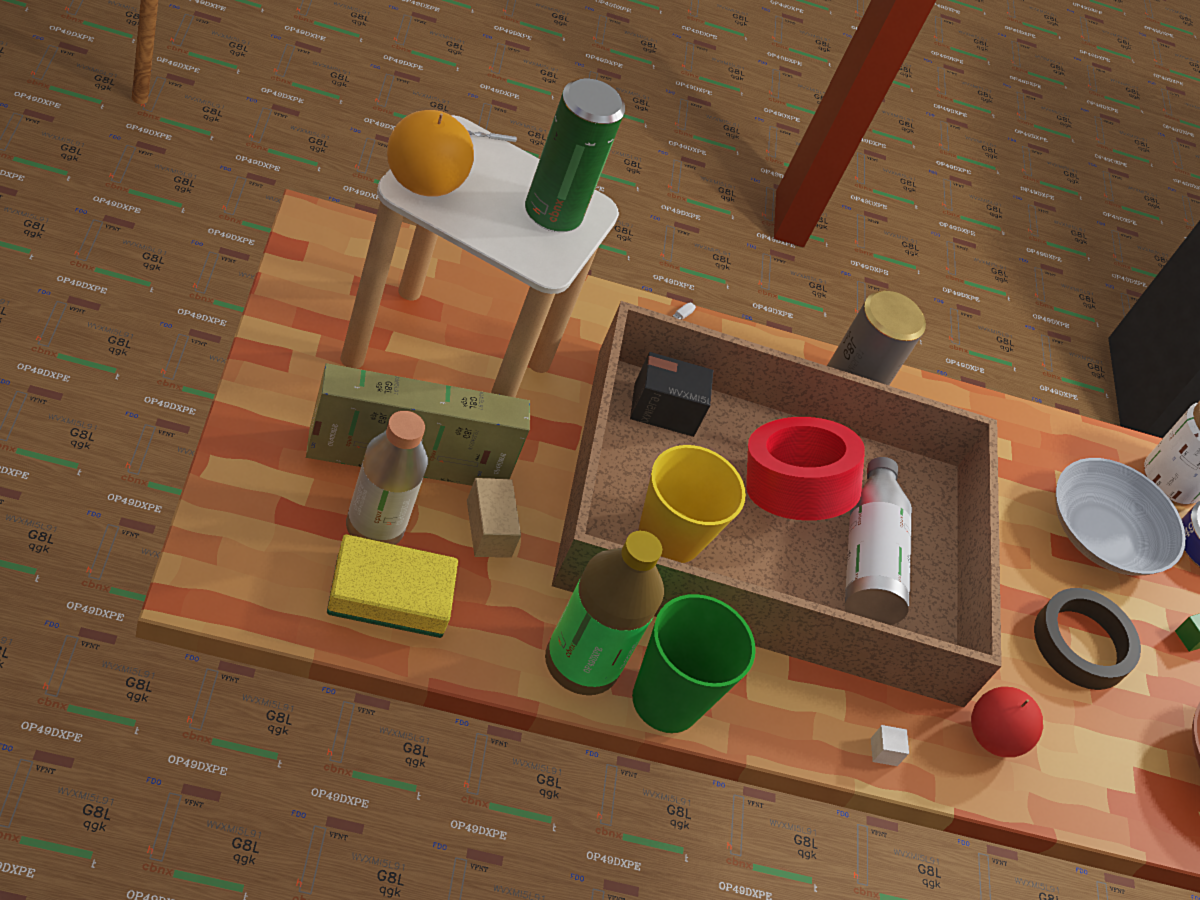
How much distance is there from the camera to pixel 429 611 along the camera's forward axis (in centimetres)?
139.9

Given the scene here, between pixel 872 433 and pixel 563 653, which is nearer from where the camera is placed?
pixel 563 653

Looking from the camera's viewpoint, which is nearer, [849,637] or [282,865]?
[849,637]

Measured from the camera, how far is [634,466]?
5.249 ft

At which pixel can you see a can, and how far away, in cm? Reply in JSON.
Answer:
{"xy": [574, 154], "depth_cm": 137.3}

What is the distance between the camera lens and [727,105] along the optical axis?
3378mm

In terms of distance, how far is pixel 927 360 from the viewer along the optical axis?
10.094 feet

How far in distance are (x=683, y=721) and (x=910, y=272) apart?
1.971 metres

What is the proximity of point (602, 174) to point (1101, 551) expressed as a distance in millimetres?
1640

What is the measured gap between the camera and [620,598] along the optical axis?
133.0 cm

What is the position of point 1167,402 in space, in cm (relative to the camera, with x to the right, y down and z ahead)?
(100.7, -8.4, 295.6)

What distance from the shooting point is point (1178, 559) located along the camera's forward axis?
168.4 centimetres

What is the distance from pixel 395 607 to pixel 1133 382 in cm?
208.8

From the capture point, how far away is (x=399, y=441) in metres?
1.362

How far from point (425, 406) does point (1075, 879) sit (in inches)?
58.57

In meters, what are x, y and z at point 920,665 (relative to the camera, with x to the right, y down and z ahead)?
(0.288, 0.194, 1.499)

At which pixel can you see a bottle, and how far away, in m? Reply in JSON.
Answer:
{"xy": [606, 616], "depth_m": 1.339}

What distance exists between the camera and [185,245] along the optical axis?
2.731 metres

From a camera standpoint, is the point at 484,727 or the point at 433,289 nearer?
the point at 433,289
